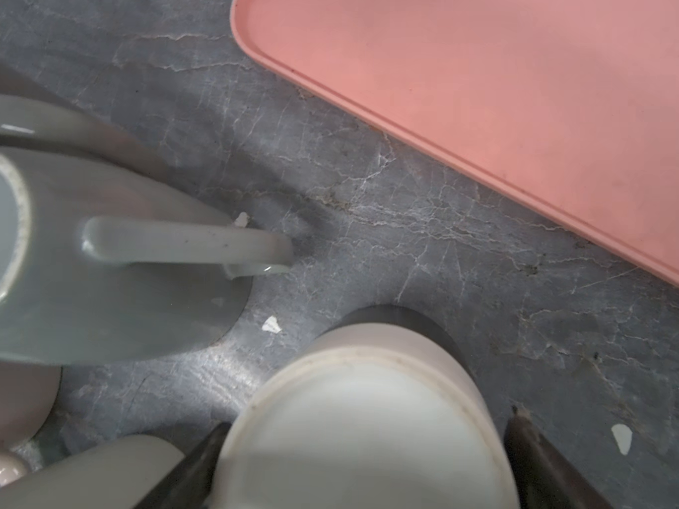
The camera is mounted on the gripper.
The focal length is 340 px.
whats the distance gripper tips -> the pink tray near (627, 92)
(Unit: cm) Format: JSON -> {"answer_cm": 20.9}
